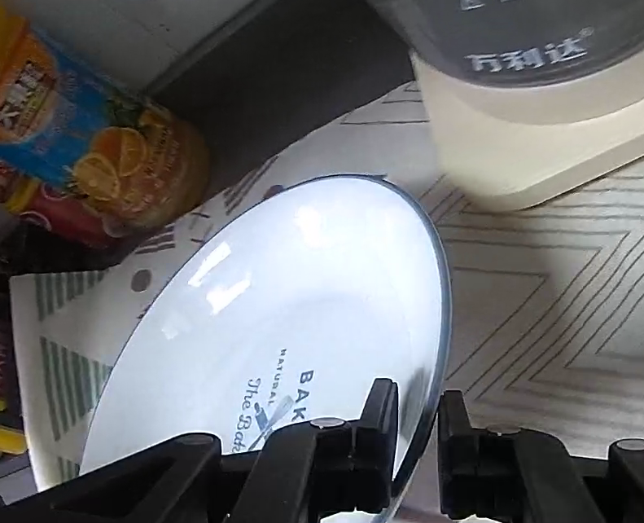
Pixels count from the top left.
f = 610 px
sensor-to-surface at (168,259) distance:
0.382 meters
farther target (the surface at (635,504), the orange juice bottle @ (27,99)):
the orange juice bottle @ (27,99)
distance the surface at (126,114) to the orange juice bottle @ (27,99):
0.065 meters
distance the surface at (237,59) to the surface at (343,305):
0.241 meters
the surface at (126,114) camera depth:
0.344 meters
